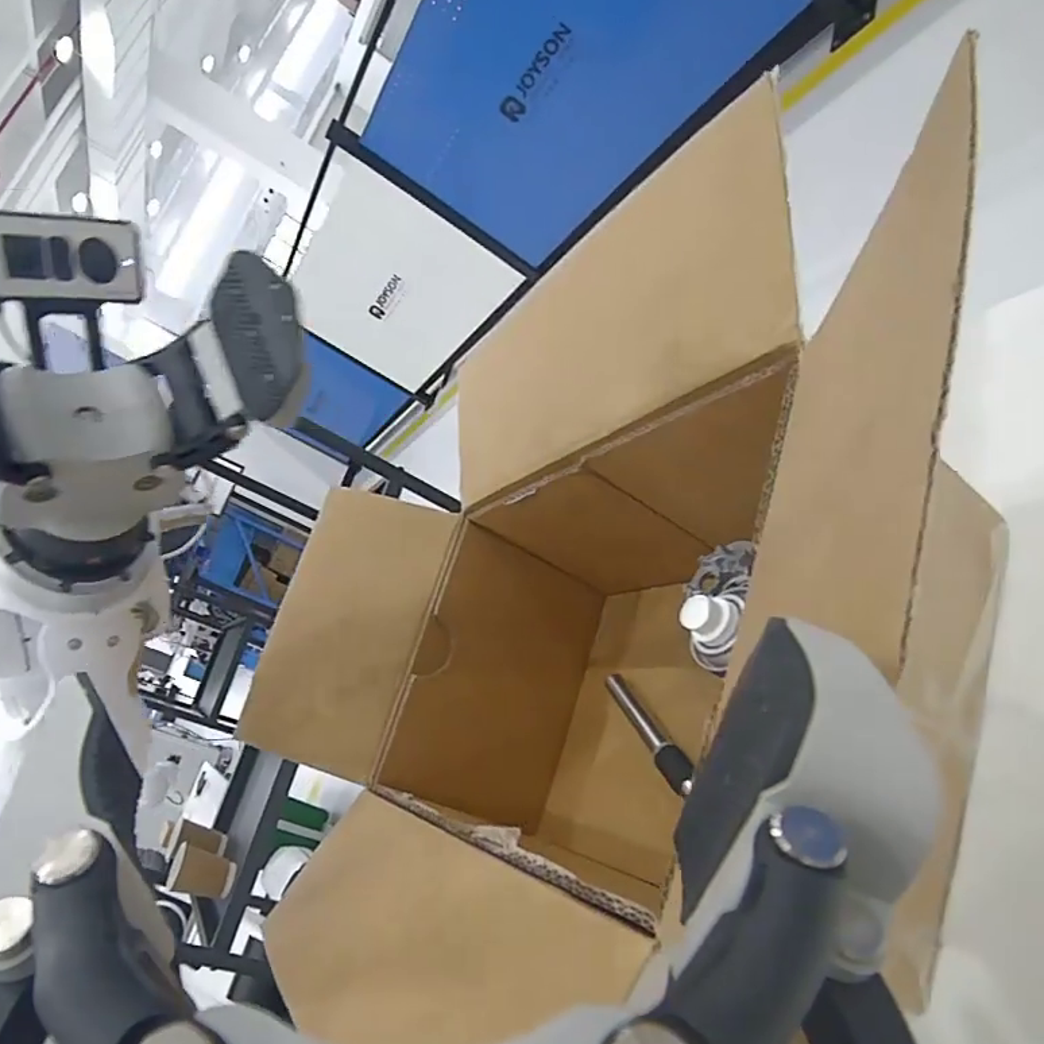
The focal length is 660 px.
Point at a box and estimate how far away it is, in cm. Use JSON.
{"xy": [648, 414], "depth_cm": 33.4}
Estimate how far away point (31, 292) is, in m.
0.266
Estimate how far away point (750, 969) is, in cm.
6.4
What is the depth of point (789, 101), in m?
1.880
